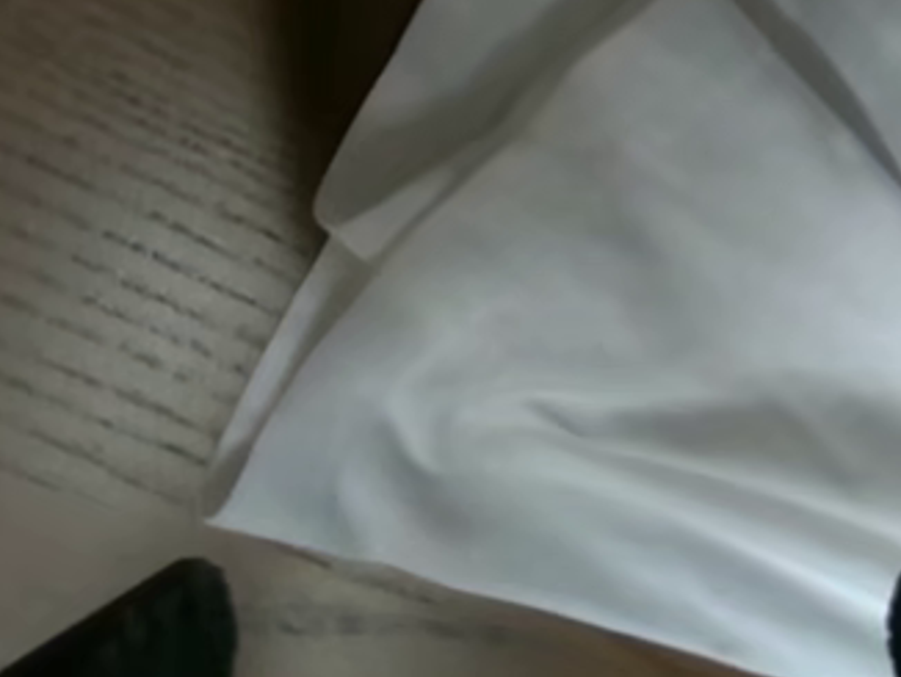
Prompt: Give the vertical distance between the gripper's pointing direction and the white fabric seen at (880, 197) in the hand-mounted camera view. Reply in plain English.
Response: Estimate: 12 mm up.

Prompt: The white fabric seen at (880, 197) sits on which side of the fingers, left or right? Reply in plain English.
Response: Hmm, right.

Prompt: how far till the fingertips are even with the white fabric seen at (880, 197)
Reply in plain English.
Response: 90 mm ahead.

